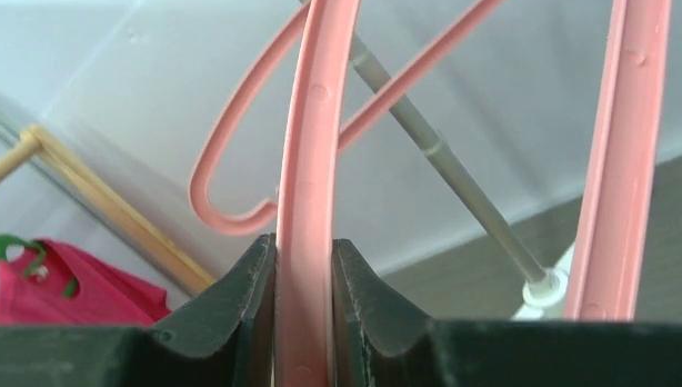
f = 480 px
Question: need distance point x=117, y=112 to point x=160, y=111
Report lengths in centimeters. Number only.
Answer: 8.3

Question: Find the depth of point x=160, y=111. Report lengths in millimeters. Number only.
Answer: 771

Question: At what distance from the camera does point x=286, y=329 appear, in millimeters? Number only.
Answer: 119

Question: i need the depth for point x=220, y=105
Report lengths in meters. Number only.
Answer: 0.742

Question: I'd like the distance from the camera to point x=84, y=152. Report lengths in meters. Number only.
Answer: 0.857

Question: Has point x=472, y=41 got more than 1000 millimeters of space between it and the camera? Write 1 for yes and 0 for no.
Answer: 0

